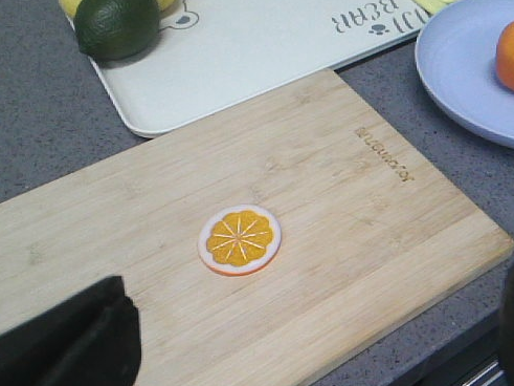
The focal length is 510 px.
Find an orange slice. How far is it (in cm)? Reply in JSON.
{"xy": [240, 239], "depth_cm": 35.6}
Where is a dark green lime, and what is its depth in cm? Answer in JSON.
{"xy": [116, 20], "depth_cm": 47.9}
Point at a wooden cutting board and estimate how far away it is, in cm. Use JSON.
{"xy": [384, 237], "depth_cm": 35.7}
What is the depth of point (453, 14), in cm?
50.9
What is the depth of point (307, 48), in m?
0.520
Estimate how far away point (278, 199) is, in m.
0.382
